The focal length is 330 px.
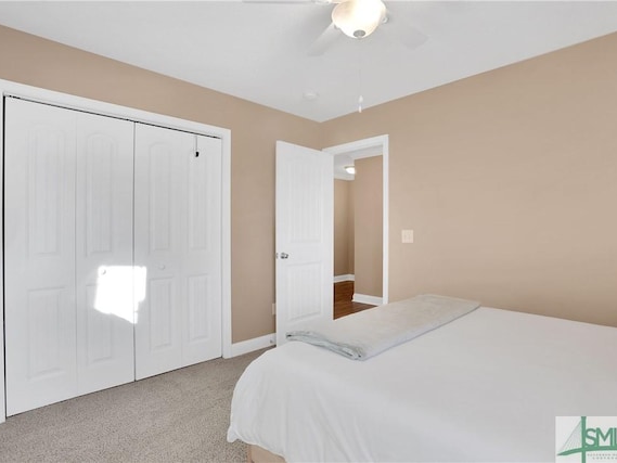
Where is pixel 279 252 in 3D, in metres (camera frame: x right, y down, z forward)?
(-0.30, 0.21, 3.45)

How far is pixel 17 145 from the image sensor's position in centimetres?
224

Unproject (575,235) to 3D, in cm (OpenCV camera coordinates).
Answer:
(187, 3, 225)

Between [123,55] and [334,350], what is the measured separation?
2.60m

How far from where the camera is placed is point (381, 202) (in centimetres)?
529

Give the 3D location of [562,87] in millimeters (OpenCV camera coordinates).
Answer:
(1822, -1034, 2309)

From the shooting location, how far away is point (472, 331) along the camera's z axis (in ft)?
5.74

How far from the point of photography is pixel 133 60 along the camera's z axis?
8.47 feet

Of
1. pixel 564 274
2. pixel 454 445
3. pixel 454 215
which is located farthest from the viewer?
pixel 454 215

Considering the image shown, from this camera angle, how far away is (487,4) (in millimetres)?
1877

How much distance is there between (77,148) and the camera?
2456 millimetres

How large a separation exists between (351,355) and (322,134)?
125 inches

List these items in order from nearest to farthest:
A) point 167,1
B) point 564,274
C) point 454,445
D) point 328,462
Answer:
point 454,445
point 328,462
point 167,1
point 564,274

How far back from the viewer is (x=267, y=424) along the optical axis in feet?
4.49

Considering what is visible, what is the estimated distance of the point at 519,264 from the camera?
2.51 metres

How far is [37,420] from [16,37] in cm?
247

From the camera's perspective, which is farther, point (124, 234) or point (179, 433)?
point (124, 234)

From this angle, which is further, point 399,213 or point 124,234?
point 399,213

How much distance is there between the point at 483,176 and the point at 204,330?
2810 millimetres

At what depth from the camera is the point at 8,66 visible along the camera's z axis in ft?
7.19

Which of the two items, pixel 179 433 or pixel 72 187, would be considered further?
pixel 72 187

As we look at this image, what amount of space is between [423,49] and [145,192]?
2.41 metres

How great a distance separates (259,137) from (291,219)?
917mm
